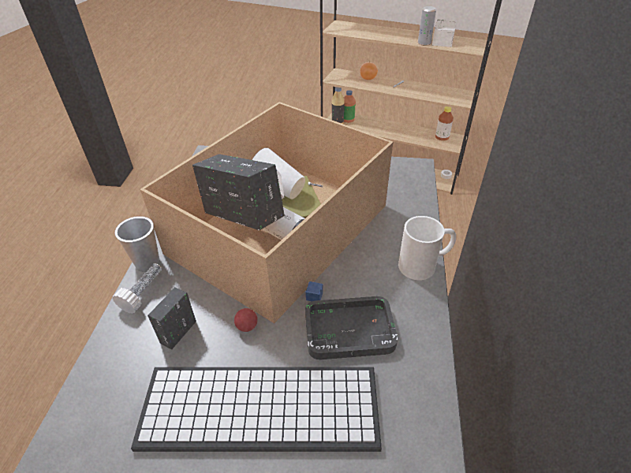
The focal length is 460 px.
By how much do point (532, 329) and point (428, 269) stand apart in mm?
204

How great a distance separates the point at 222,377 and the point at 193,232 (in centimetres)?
25.1

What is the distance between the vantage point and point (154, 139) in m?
2.61

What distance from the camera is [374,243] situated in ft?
3.17

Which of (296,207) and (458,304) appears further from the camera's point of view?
(458,304)

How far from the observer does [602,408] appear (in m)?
0.56

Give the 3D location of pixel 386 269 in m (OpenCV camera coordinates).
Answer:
(0.140, 0.065, 0.913)

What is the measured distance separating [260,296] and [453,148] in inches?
61.85

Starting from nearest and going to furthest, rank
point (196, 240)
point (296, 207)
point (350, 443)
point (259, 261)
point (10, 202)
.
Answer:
point (350, 443)
point (259, 261)
point (196, 240)
point (296, 207)
point (10, 202)

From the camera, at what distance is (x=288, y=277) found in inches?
31.30

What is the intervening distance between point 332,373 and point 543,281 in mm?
385

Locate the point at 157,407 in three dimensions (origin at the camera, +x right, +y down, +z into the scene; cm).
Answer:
(-23.9, 25.9, 69.5)

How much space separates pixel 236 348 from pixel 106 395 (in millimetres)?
213

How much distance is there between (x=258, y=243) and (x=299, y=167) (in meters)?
0.27

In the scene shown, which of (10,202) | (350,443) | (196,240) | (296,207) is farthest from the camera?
(10,202)

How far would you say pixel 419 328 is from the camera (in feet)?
2.66

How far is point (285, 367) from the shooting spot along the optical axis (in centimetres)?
74.3

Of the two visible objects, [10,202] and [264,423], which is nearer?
[264,423]

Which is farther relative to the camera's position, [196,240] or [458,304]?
[458,304]

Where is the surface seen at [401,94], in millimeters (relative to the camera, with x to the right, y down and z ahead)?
(377, -618, 2005)

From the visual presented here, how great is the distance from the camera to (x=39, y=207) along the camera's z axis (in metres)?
2.19

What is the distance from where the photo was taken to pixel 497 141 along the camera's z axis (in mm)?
1111

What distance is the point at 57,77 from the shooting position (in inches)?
75.39
